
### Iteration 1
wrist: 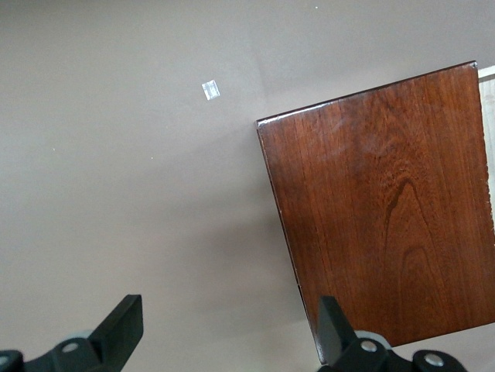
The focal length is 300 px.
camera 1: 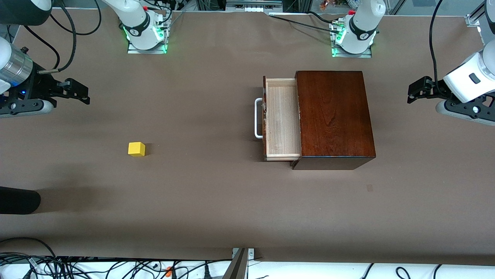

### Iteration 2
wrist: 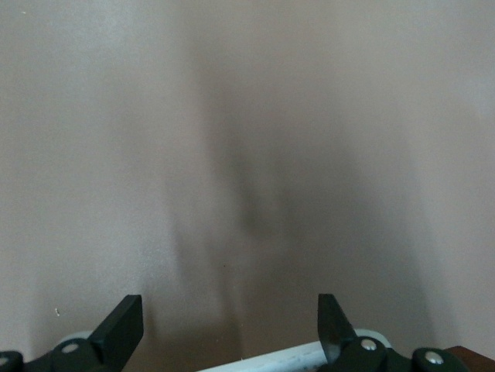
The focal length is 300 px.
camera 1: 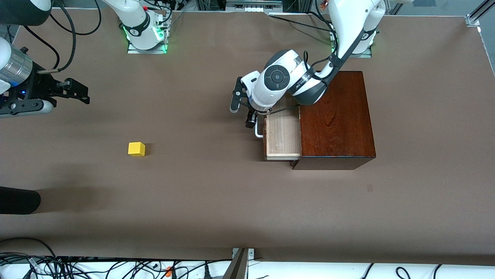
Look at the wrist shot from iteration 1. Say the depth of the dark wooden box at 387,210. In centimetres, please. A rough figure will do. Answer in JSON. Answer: {"value_cm": 36}
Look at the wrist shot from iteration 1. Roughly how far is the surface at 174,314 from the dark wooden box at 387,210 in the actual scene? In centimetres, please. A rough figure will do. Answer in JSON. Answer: {"value_cm": 47}
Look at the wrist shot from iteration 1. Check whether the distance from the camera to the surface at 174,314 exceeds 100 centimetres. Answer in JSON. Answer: {"value": false}
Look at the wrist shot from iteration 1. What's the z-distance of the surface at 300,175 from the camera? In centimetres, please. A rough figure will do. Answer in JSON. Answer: {"value_cm": 35}
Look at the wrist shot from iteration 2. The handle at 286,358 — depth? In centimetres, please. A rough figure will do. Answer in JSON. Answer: {"value_cm": 16}
